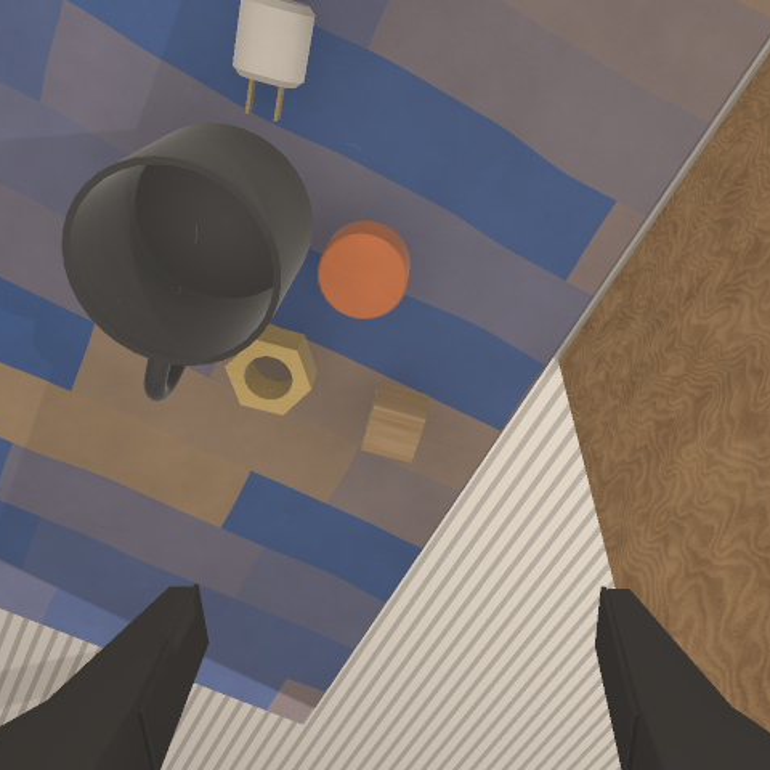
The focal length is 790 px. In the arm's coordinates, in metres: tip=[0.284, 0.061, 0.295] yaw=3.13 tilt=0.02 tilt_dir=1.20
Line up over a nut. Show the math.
Nut: pixel (268, 389)
Going straight down, the gripper lands at: (438, 215)
Error right in the picture ~ -0.090 m
Error up in the picture ~ -0.089 m
Picture right, in the arm's axes = (cos(yaw), sin(yaw)) = (cos(3.13), sin(3.13)) = (-1.000, 0.012)
Picture up, in the arm's axes = (-sin(yaw), cos(yaw)) = (-0.012, -1.000)
Move = error right * picture right + error up * picture up = -0.090 * (-1.000, 0.012) + (-0.089) * (-0.012, -1.000) = (0.091, 0.088) m
New position = tip + move = (0.284, 0.061) + (0.091, 0.088) = (0.375, 0.149) m
Length of the move = sqrt(0.091**2 + 0.088**2) = 0.127 m
Lined up already (within 0.02 m)? 0.127 >= 0.02, so no
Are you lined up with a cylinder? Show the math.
Cylinder: pixel (364, 270)
Going straight down, the gripper lands at: (438, 215)
Error right in the picture ~ -0.034 m
Error up in the picture ~ -0.019 m
Picture right, in the arm's axes = (cos(yaw), sin(yaw)) = (cos(3.13), sin(3.13)) = (-1.000, 0.012)
Picture up, in the arm's axes = (-sin(yaw), cos(yaw)) = (-0.012, -1.000)
Move = error right * picture right + error up * picture up = -0.034 * (-1.000, 0.012) + (-0.019) * (-0.012, -1.000) = (0.034, 0.019) m
New position = tip + move = (0.284, 0.061) + (0.034, 0.019) = (0.318, 0.080) m
Length of the move = sqrt(0.034**2 + 0.019**2) = 0.039 m
Lined up (within 0.02 m)? 0.039 >= 0.02, so no
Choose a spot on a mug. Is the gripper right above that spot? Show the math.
Mug: pixel (188, 247)
Going straight down, the gripper lands at: (438, 215)
Error right in the picture ~ -0.122 m
Error up in the picture ~ -0.014 m
Picture right, in the arm's axes = (cos(yaw), sin(yaw)) = (cos(3.13), sin(3.13)) = (-1.000, 0.012)
Picture up, in the arm's axes = (-sin(yaw), cos(yaw)) = (-0.012, -1.000)
Move = error right * picture right + error up * picture up = -0.122 * (-1.000, 0.012) + (-0.014) * (-0.012, -1.000) = (0.122, 0.013) m
New position = tip + move = (0.284, 0.061) + (0.122, 0.013) = (0.406, 0.074) m
Length of the move = sqrt(0.122**2 + 0.013**2) = 0.123 m
Lined up (within 0.02 m)? 0.123 >= 0.02, so no
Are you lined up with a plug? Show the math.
Plug: pixel (273, 45)
Going straight down, the gripper lands at: (438, 215)
Error right in the picture ~ -0.067 m
Error up in the picture ~ 0.077 m
Picture right, in the arm's axes = (cos(yaw), sin(yaw)) = (cos(3.13), sin(3.13)) = (-1.000, 0.012)
Picture up, in the arm's axes = (-sin(yaw), cos(yaw)) = (-0.012, -1.000)
Move = error right * picture right + error up * picture up = -0.067 * (-1.000, 0.012) + 0.077 * (-0.012, -1.000) = (0.066, -0.078) m
New position = tip + move = (0.284, 0.061) + (0.066, -0.078) = (0.350, -0.017) m
Length of the move = sqrt(0.066**2 + (-0.078)**2) = 0.102 m
Lined up (within 0.02 m)? 0.102 >= 0.02, so no
